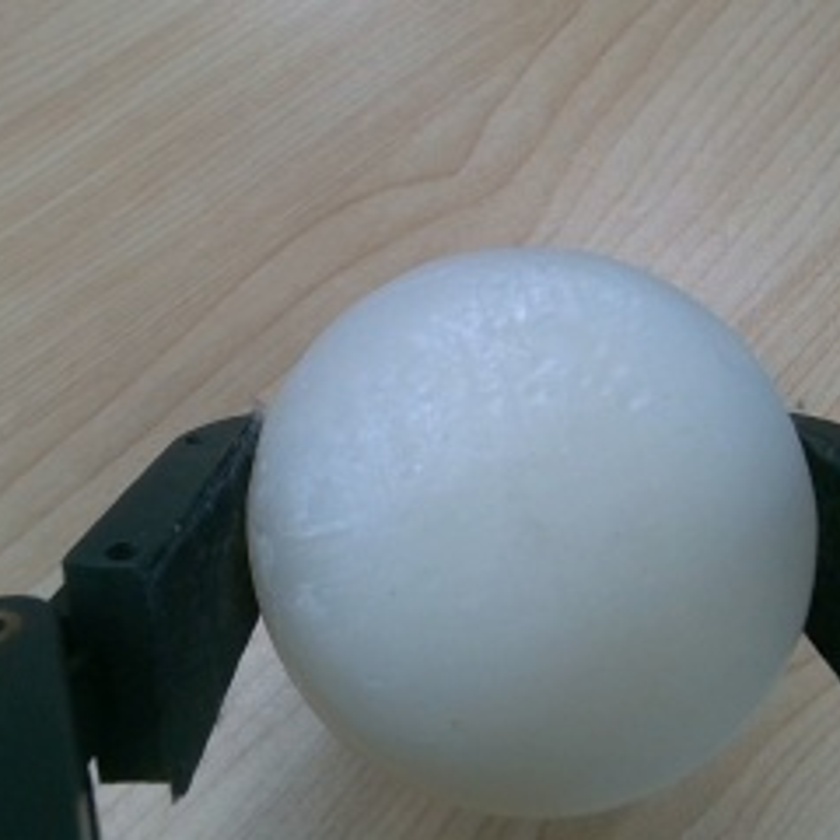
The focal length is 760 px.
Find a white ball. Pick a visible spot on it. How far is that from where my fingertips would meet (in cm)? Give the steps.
Where the fingertips would meet: pixel (502, 470), depth ≈ 11.4 cm
White ball: pixel (533, 498), depth ≈ 7.4 cm
Forward = object depth - fingertip depth = 7.4 - 11.4 = -4.0 cm
Right of the fingertips ≈ 0.0 cm
Down from the fingertips ≈ 0.0 cm
Total distance = √(forward² + right² + down²) = √((-4.0)² + 0.0² + 0.0²) = 4.0 cm
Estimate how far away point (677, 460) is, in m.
0.07
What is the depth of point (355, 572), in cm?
7.5
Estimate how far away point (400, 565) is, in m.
0.07
